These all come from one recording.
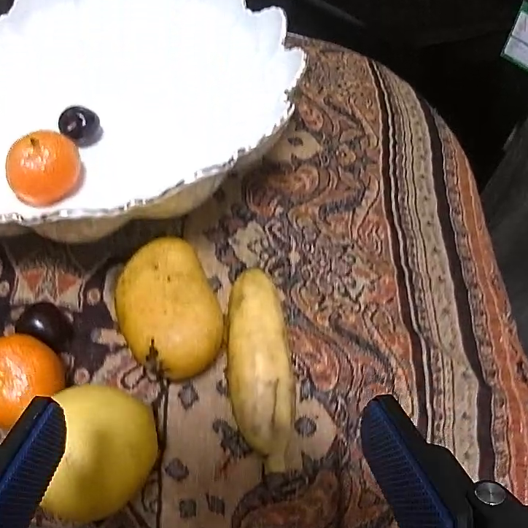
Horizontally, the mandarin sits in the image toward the left.
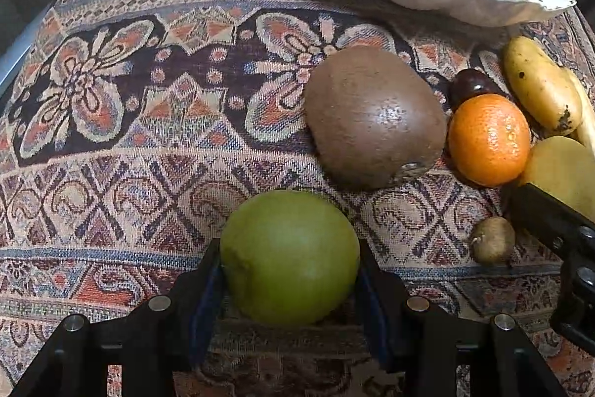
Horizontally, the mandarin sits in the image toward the right.
